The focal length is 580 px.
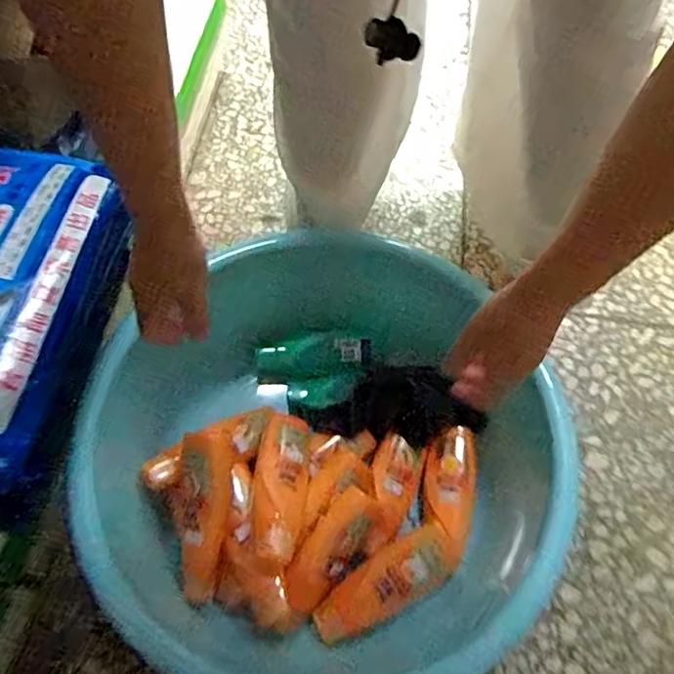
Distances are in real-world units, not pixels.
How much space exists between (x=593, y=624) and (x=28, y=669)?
583 mm

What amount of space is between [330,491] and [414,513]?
109 millimetres

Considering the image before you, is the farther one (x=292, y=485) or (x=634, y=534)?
(x=634, y=534)

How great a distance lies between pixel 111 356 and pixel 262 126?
0.538 metres

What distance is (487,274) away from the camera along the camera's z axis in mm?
847

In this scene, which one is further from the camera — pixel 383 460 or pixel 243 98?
pixel 243 98

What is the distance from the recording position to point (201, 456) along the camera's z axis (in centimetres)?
59.3

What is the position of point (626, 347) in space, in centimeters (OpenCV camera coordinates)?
(39.6, 1.4, 78.9)

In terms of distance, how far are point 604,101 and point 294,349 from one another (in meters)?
0.430

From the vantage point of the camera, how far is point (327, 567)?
23.33 inches

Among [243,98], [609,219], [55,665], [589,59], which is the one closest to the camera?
[609,219]

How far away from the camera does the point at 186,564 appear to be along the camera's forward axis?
1.909ft

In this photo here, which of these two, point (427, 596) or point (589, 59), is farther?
point (427, 596)

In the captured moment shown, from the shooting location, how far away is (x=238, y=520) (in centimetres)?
60.0

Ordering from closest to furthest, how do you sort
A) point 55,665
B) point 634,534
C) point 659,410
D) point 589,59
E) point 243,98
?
1. point 589,59
2. point 55,665
3. point 634,534
4. point 659,410
5. point 243,98

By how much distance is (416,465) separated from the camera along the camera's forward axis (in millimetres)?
677

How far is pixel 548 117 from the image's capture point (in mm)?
560

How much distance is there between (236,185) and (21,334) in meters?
0.522

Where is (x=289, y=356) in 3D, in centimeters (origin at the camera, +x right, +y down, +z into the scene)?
(-6.0, 2.4, 73.1)

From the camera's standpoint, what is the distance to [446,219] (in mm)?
890

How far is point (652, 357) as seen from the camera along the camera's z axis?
0.781 meters

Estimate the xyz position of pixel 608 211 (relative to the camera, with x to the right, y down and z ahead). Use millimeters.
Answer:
(156, -72, 333)

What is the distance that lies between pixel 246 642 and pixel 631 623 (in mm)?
414
